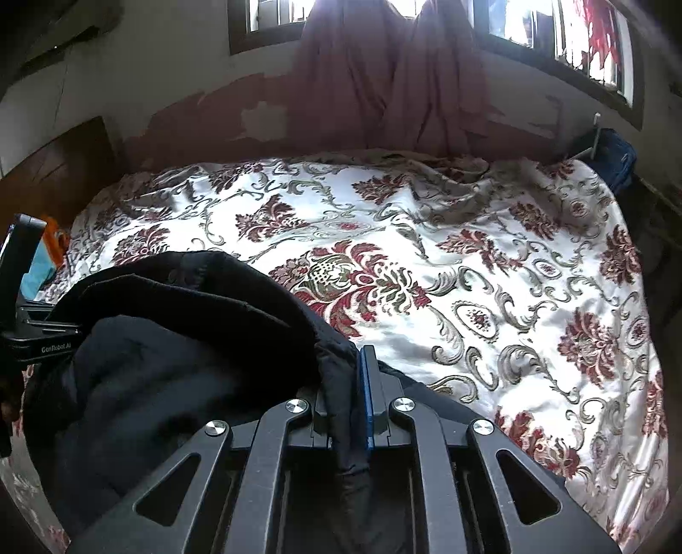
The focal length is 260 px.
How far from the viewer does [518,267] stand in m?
0.42

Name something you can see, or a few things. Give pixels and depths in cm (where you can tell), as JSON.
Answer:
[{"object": "bed", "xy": [512, 264], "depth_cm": 42.6}, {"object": "curtain", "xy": [392, 85], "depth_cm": 62.1}, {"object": "jacket", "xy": [171, 341]}]

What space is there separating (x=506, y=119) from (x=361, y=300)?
2.897ft

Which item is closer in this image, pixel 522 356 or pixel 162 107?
pixel 522 356

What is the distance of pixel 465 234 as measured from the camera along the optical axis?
47.7 cm

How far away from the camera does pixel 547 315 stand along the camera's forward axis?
34.8 cm

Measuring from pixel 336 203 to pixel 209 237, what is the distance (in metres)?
0.28

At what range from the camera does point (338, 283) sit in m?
0.29

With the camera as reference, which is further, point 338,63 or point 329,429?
point 338,63

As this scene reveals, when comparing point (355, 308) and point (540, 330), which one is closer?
point (355, 308)

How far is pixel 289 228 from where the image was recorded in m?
0.50

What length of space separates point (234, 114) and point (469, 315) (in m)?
1.04

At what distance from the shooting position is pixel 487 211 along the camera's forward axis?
1.786 feet

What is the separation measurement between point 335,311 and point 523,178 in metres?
0.77

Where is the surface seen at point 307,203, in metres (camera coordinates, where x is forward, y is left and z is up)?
(0.557, 0.079, 0.185)

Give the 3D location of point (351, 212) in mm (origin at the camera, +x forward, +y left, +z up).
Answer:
(526, -17, 153)

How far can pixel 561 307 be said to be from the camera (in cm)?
35.6

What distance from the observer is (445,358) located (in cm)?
25.3
